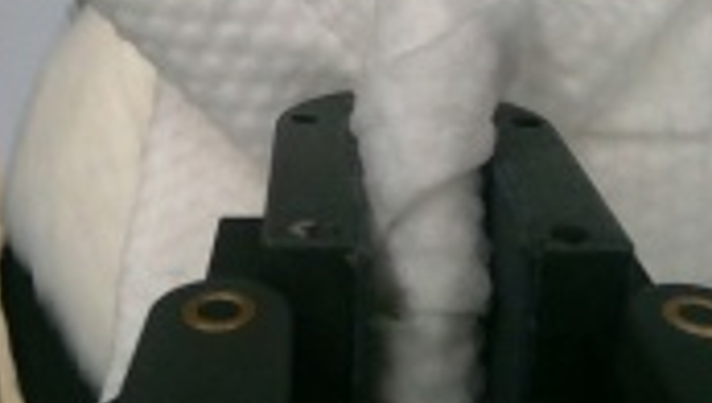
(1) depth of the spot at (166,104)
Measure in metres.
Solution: About 0.126 metres.
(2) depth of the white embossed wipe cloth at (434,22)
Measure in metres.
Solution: About 0.101 metres.
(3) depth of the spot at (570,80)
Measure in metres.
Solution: About 0.118 metres.
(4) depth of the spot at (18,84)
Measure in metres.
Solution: About 0.261 metres.
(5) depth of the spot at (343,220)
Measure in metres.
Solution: About 0.079 metres.
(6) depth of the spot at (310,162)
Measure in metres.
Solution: About 0.089 metres.
